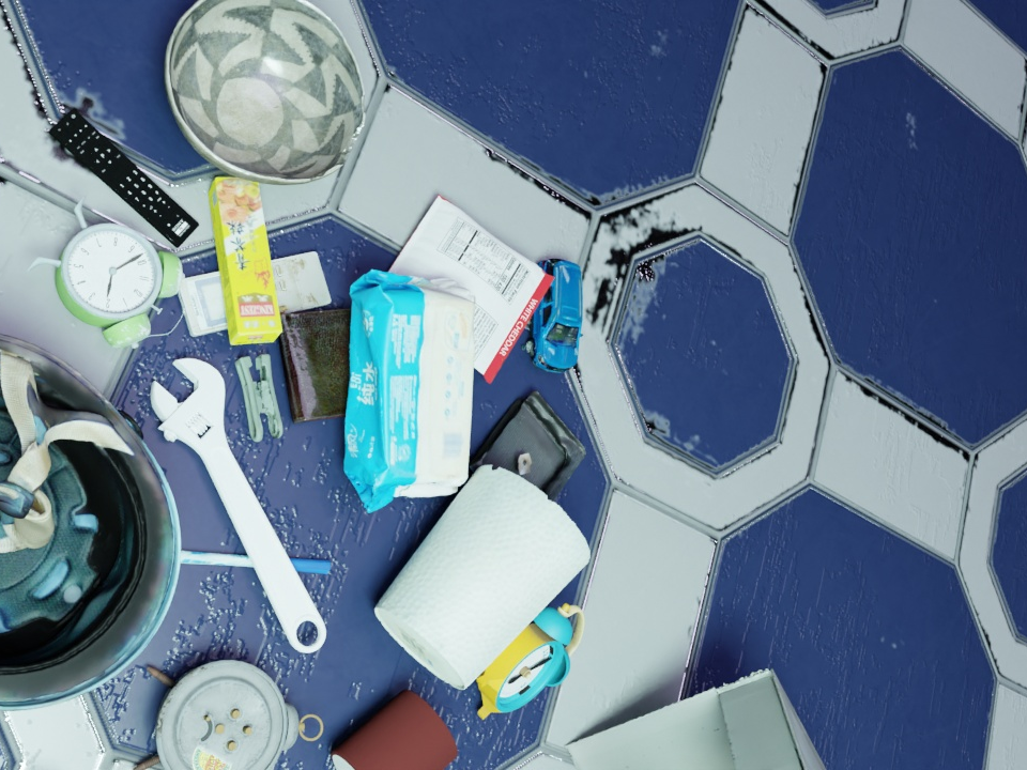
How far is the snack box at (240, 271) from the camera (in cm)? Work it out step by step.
Endpoints: (230, 176), (256, 344)
Actual size ≈ 14.8 cm
Apparent size = √((256 - 230)² + (344 - 176)²) = 170 px
Focal length ≈ 980 px
Depth = focal length × actual size / apparent size = 980 × 14.8 / 170 = 85.3 cm
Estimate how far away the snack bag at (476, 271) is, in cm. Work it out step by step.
Endpoints: (404, 244), (524, 330)
Actual size ≈ 14.4 cm
Apparent size = √((524 - 404)² + (330 - 244)²) = 148 px
Depth = focal length × actual size / apparent size = 980 × 14.4 / 148 = 95.4 cm
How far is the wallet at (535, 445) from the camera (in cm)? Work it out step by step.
Endpoints: (537, 391), (488, 465)
Actual size ≈ 8.8 cm
Apparent size = √((537 - 488)² + (465 - 391)²) = 89 px
Depth = focal length × actual size / apparent size = 980 × 8.8 / 89 = 96.9 cm
